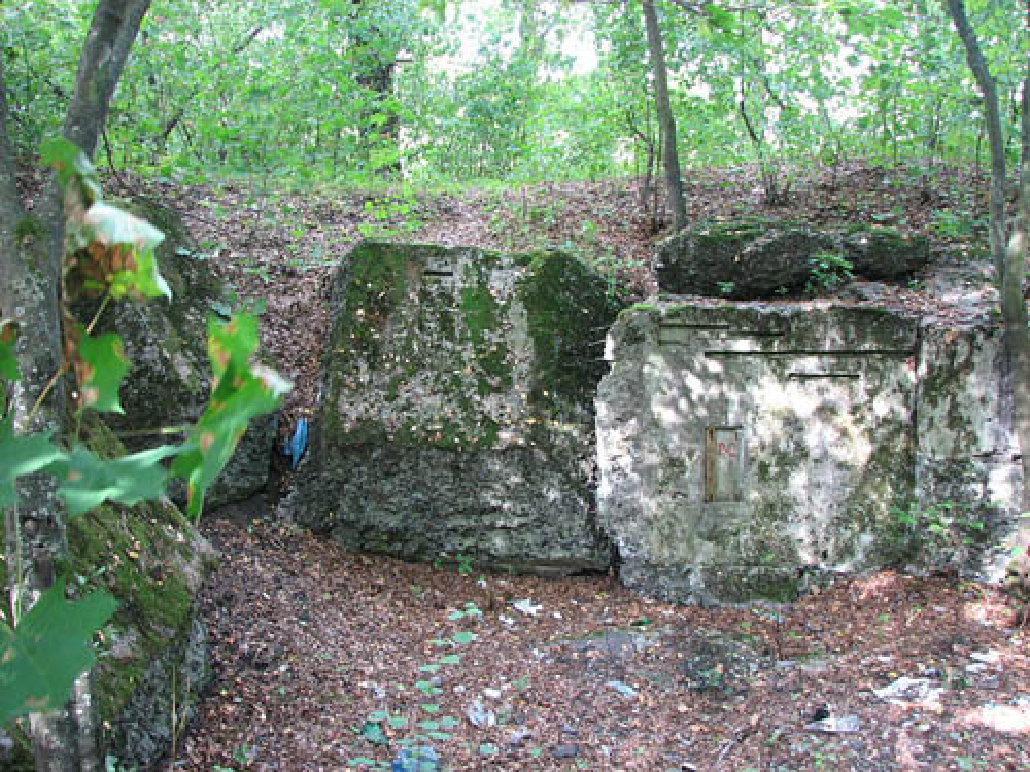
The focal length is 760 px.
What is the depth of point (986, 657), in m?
4.133
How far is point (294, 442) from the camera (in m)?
5.816
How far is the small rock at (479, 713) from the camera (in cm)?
389.8
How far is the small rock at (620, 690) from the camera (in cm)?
426.8
